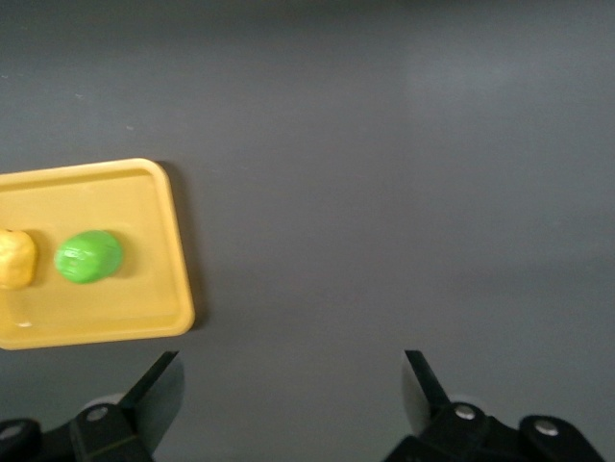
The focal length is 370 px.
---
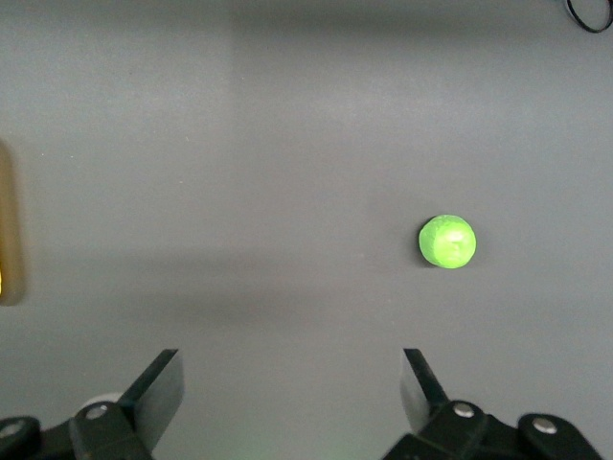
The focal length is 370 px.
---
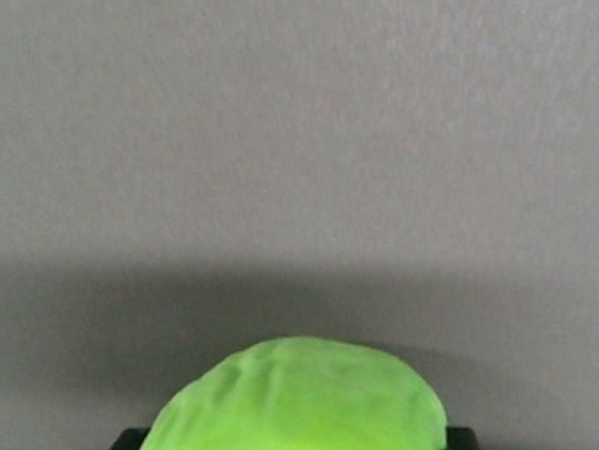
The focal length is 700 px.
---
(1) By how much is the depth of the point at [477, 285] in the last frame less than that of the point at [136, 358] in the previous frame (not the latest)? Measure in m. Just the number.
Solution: 0.440
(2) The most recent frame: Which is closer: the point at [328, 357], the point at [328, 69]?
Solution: point at [328, 357]
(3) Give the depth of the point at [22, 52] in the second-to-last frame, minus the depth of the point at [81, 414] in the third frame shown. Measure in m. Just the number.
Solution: 0.335
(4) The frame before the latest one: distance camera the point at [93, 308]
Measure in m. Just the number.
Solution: 0.591
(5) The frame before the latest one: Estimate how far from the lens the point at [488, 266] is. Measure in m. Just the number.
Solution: 0.577
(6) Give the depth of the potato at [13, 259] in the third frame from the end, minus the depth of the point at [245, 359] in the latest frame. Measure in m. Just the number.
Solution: 0.393
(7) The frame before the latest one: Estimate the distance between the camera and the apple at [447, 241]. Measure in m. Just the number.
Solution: 0.501
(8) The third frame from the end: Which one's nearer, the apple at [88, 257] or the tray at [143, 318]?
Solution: apple
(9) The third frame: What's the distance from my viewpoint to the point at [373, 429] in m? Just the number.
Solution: 0.121
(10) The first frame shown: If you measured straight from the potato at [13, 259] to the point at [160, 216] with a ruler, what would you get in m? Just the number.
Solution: 0.217
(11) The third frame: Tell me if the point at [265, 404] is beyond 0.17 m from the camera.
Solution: nope
